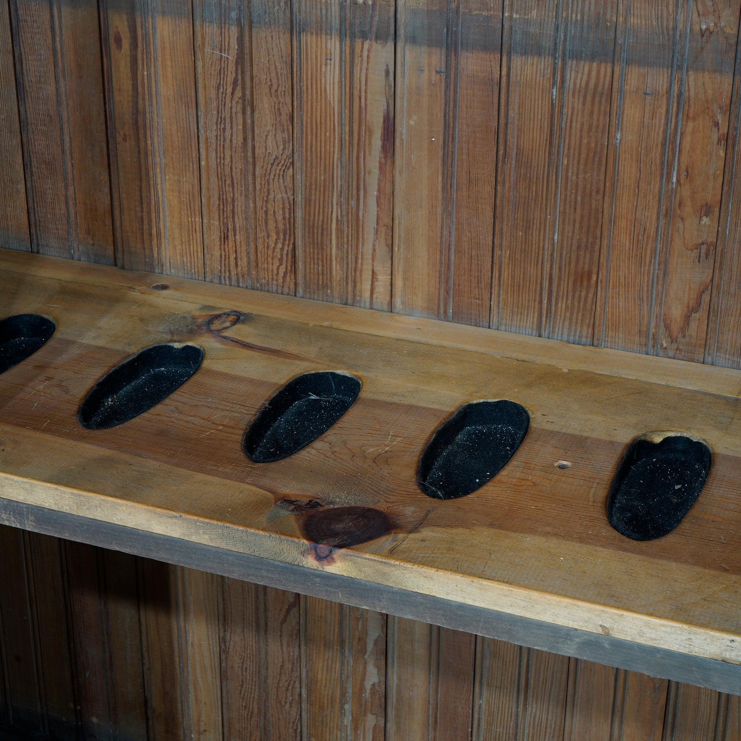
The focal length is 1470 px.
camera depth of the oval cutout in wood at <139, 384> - 1.22 m
